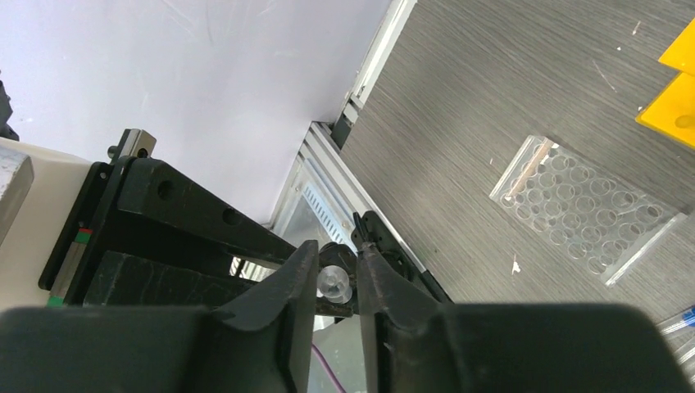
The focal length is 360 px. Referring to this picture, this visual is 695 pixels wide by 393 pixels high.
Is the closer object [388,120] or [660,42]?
[660,42]

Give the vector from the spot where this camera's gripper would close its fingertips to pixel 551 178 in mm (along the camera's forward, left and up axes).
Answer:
(202, -211, 41)

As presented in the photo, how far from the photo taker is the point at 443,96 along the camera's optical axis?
44.4 cm

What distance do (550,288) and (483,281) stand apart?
0.076 m

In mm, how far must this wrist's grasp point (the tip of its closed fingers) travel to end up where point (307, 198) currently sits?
549

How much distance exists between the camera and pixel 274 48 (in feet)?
1.685

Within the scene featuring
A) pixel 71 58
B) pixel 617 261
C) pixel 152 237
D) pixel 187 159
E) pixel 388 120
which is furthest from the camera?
pixel 187 159

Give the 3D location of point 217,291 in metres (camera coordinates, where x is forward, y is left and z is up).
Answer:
(0.152, 0.054, -0.039)

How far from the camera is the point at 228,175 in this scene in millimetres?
648

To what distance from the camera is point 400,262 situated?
0.509 metres

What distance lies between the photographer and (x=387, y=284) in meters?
0.091

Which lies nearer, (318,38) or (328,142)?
(318,38)

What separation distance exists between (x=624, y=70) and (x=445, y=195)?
216mm

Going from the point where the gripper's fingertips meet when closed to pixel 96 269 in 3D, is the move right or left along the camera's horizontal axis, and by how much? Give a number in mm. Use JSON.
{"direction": "left", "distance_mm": 85}

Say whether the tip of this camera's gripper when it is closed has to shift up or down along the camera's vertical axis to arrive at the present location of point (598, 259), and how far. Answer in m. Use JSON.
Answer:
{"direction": "down", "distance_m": 0.037}

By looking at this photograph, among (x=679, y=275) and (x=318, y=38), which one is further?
(x=318, y=38)

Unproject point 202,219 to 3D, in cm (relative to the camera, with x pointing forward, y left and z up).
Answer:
(14.9, 5.9, -0.8)

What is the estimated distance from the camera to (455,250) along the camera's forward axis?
0.451 m

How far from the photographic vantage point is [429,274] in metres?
0.486

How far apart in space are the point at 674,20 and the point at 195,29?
0.480 metres

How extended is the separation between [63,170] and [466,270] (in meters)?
0.418

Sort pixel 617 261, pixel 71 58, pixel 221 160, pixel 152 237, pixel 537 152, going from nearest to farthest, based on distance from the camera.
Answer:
1. pixel 152 237
2. pixel 617 261
3. pixel 537 152
4. pixel 71 58
5. pixel 221 160

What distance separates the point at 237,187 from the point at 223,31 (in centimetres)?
30.2

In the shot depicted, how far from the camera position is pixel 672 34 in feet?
0.914

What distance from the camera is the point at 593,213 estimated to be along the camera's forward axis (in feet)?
1.074

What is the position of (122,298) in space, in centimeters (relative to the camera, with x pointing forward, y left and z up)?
(12.2, 7.6, -3.4)

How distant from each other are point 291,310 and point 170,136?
53.3cm
